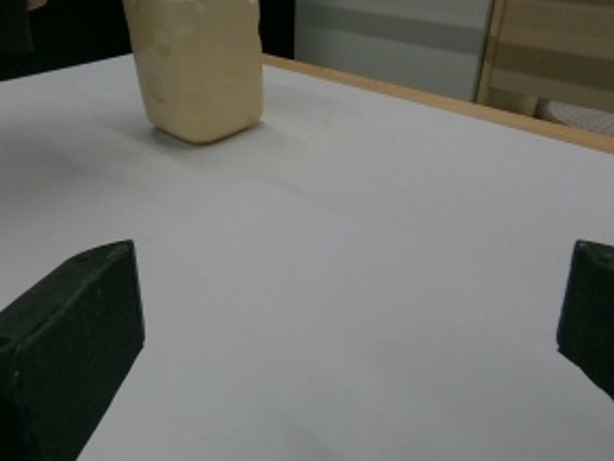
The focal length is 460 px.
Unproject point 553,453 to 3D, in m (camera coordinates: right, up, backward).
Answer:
(0.086, -0.078, -0.161)

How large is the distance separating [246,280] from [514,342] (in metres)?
0.13

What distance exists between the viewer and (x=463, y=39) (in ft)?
4.58

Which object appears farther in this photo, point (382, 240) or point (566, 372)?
point (382, 240)

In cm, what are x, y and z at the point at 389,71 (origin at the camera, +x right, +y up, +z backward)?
(28.8, 55.6, -161.8)

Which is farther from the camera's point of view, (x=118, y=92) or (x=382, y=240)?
(x=118, y=92)

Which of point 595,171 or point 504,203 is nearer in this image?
point 504,203

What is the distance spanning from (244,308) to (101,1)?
3.458ft

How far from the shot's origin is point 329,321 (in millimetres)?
215

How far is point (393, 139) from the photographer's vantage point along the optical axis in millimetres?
384

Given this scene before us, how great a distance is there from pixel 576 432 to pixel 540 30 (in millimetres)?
1385

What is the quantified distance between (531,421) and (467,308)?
0.198 ft

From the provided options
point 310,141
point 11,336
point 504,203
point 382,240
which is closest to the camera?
point 11,336

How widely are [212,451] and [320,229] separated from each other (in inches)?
5.70

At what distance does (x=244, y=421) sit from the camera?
0.17 meters

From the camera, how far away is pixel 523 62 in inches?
52.91

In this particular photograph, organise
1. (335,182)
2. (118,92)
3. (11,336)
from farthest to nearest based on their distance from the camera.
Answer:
(118,92), (335,182), (11,336)

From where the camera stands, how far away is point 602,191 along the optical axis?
31.3 centimetres

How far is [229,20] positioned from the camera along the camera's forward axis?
0.34 m

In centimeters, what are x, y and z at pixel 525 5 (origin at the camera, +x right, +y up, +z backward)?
(60.4, 62.1, -126.8)

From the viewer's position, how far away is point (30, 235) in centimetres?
27.2

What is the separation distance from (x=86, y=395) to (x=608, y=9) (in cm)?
145.6

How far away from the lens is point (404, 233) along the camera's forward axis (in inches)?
10.70
